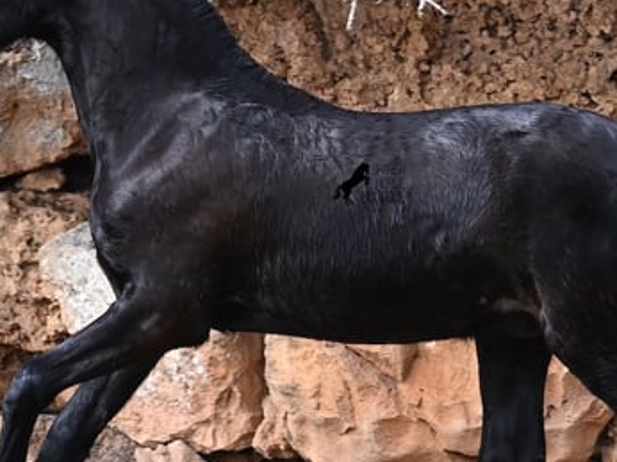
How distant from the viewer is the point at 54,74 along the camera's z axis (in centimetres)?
1633

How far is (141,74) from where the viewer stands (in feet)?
36.0

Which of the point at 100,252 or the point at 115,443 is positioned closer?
the point at 100,252

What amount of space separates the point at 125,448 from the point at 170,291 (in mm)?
6487

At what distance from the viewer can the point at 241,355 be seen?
16.0 m

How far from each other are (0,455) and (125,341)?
608mm

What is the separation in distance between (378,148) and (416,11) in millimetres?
4750

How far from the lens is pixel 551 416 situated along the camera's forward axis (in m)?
14.9

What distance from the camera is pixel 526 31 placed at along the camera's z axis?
1494cm

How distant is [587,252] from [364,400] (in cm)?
526

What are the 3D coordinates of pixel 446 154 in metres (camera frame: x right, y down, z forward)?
(0.46, -0.26, 10.46)

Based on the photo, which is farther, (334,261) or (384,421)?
(384,421)

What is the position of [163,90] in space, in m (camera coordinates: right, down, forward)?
(-0.51, -0.49, 10.97)

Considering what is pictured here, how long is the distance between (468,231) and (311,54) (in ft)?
18.1

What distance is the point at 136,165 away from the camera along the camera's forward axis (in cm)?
1074

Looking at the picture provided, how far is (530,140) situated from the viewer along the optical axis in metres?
10.4

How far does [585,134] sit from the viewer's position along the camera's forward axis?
33.9 feet

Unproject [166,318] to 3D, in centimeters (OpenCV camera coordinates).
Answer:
(-47, 29, 1041)

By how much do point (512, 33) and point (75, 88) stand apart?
13.9 feet

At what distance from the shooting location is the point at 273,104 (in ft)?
36.0
